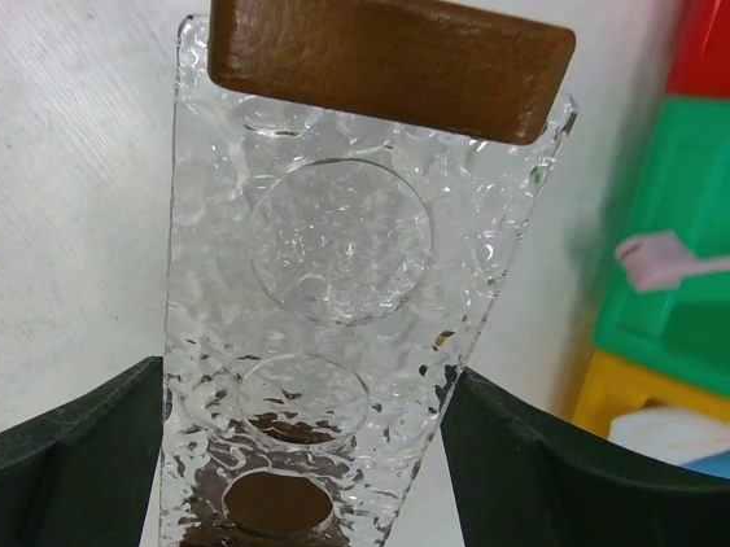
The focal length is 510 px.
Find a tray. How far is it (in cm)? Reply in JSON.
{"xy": [335, 246], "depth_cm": 11.2}
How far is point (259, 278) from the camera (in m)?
0.116
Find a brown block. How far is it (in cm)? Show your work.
Pixel: (393, 58)
Edge pixels: (210, 21), (558, 88)
Span in pixels = √((558 - 210)² + (88 - 21)²) = 354 px
Actual span ≈ 6.3 cm
Depth = focal length · actual span / span in pixels = 510 · 6.3 / 354 = 9.1 cm
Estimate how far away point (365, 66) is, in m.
0.089
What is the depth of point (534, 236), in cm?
26.1
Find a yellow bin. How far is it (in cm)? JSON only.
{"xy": [626, 389], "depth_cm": 25.2}
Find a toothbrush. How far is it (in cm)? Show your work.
Pixel: (659, 259)
Edge pixels: (668, 231), (678, 287)
Span in pixels = √((678 - 668)² + (287 - 231)²) = 57 px
Actual span ≈ 2.5 cm
Depth = focal length · actual span / span in pixels = 510 · 2.5 / 57 = 22.4 cm
